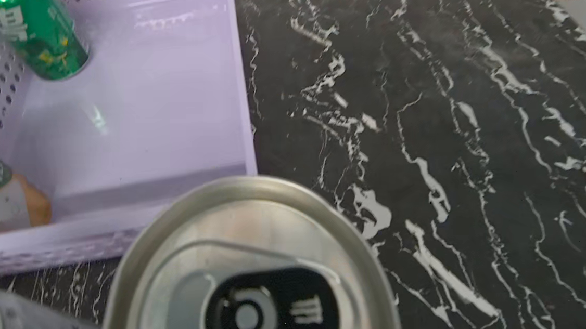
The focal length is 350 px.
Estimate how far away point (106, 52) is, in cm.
42.1
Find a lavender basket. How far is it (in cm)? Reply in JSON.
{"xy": [118, 136], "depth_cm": 34.7}
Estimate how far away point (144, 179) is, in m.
0.317
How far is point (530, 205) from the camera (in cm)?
26.2
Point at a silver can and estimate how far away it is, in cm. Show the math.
Location: (254, 327)
Edges: (108, 301), (393, 301)
Size in the image = 393 - 108 = 285 px
Real size: about 6.0 cm
Distance = focal length * real size / size in the image = 350 * 6.0 / 285 = 7.4 cm
